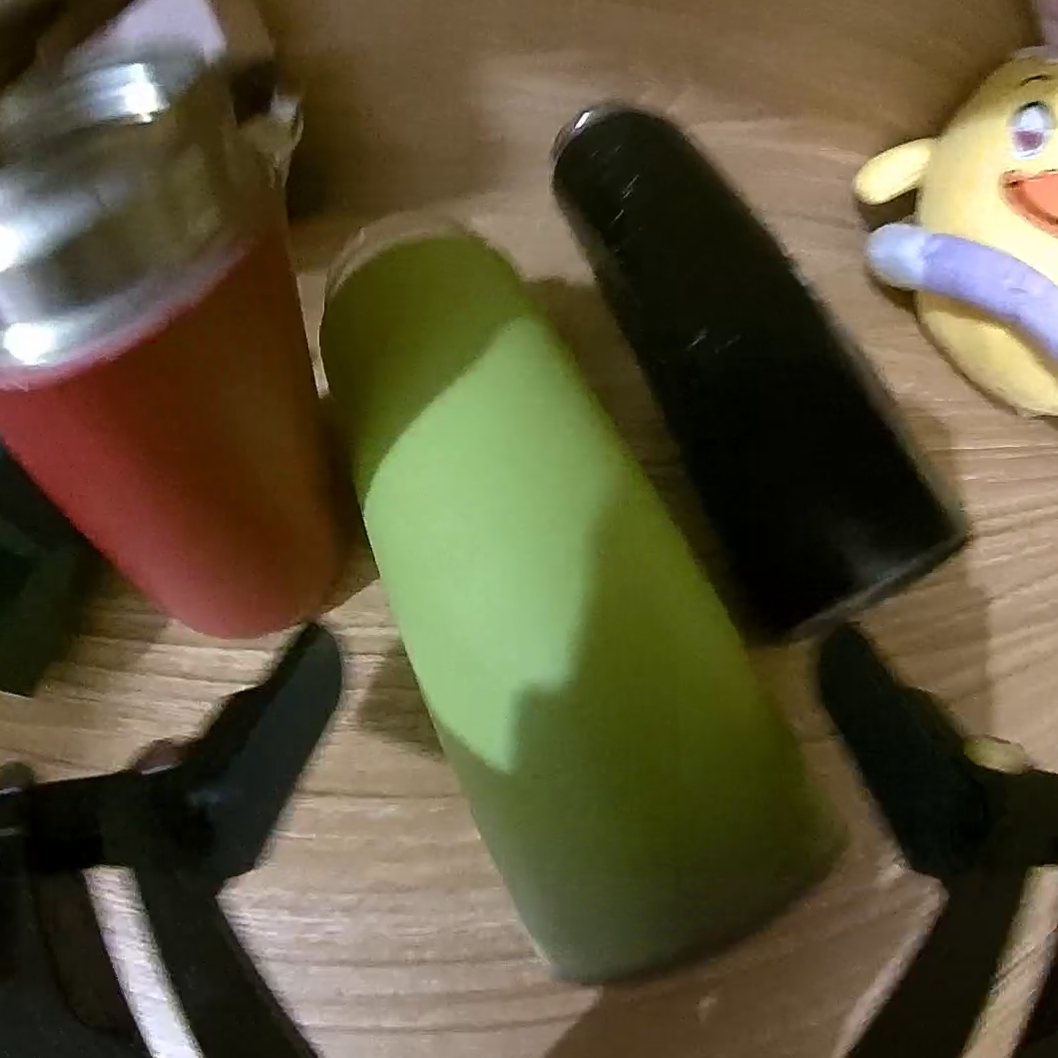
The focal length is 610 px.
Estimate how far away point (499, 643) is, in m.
0.096
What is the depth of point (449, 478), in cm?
11.0
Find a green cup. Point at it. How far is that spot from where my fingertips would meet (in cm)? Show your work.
Where the fingertips would meet: pixel (580, 619), depth ≈ 13.1 cm
Green cup: pixel (650, 811), depth ≈ 8.0 cm
Ahead = object depth - fingertip depth = 8.0 - 13.1 = -5.1 cm
Right of the fingertips ≈ 1.1 cm
Down from the fingertips ≈ 1.8 cm
Total distance = √(ahead² + right² + down²) = √((-5.1)² + 1.1² + 1.8²) = 5.5 cm
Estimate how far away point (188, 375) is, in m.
0.066
